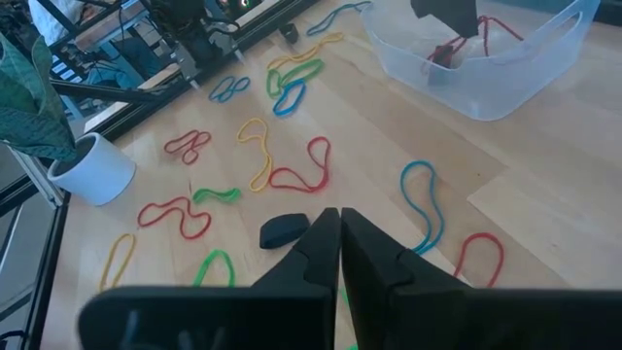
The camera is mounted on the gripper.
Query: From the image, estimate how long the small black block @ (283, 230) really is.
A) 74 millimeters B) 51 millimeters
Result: B) 51 millimeters
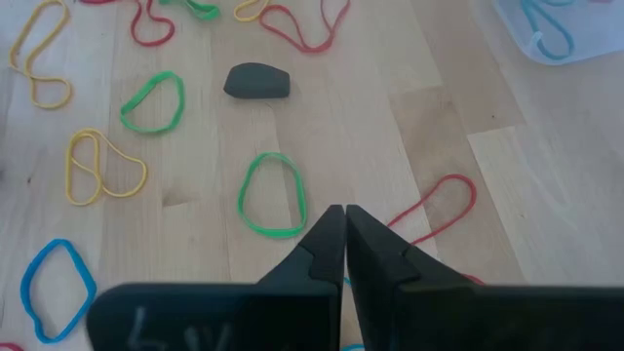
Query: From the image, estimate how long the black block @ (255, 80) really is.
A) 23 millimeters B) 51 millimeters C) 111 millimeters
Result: B) 51 millimeters
